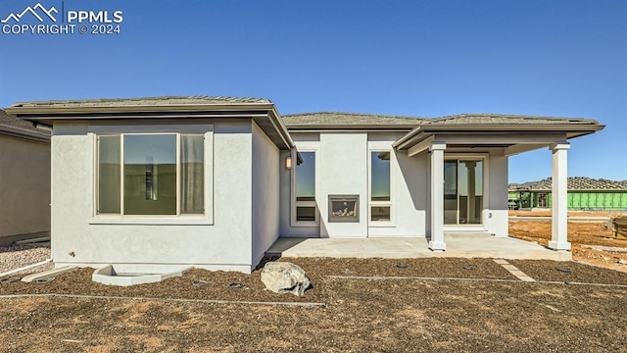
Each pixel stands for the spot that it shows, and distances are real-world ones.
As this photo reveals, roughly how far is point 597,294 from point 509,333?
8.83 feet

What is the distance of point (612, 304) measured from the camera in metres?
4.22

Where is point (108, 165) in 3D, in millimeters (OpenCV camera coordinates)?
(-4030, -221, 5586)

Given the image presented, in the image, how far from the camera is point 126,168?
5.52m

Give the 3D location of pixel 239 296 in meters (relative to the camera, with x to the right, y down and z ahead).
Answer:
(-1.12, 1.81, 4.29)

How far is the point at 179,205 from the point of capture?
547cm

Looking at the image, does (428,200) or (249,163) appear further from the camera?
(428,200)

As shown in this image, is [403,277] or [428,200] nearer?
[403,277]

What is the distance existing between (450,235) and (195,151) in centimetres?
778

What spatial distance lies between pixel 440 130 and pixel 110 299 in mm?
7122

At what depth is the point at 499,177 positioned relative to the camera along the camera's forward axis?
9.26m

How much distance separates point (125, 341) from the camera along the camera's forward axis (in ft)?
9.84

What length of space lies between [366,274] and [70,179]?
6.12 meters

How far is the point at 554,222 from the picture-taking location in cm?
705

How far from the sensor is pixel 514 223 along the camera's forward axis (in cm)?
1594

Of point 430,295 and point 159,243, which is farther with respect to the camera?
point 159,243

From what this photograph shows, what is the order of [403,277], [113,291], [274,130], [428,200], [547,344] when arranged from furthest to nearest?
[428,200], [274,130], [403,277], [113,291], [547,344]

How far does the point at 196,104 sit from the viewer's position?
5.16 m

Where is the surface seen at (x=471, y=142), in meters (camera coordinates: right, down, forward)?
(3.85, -0.82, 6.93)

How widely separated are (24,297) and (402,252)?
685cm

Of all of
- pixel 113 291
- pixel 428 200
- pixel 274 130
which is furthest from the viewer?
pixel 428 200

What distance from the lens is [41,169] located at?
29.7ft

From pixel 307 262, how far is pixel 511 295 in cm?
373
